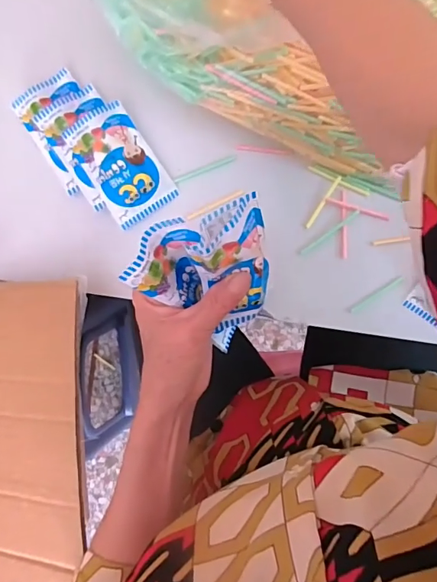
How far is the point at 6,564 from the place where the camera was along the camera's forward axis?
16.32 inches

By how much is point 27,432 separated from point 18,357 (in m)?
0.069

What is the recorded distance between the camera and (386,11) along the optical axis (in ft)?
0.753

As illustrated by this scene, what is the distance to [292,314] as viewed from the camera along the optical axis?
1.398ft

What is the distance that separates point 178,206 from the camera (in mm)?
427

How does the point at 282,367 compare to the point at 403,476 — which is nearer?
the point at 403,476

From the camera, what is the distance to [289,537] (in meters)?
0.251

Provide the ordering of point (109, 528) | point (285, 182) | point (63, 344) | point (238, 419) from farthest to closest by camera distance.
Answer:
point (238, 419) > point (285, 182) > point (63, 344) > point (109, 528)

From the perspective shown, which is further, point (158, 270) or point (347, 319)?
point (347, 319)

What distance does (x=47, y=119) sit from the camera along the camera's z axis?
1.334 feet

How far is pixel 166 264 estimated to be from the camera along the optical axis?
294mm

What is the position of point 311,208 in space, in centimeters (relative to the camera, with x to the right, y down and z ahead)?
(8.9, -8.0, 42.1)

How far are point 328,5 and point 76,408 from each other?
34.5 cm

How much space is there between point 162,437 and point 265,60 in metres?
0.306

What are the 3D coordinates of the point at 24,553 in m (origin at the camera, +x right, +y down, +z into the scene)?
(-0.178, 0.241, 0.401)

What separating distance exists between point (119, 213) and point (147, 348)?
161mm

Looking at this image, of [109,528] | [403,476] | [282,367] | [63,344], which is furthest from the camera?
[282,367]

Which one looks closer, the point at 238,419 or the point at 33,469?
the point at 33,469

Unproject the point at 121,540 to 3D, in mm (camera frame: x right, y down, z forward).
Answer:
(-76, 194, 340)

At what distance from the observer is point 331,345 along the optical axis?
0.651 metres

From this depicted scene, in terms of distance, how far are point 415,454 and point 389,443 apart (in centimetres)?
2.3

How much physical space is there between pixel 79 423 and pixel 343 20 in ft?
1.160

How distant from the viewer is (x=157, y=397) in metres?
0.315
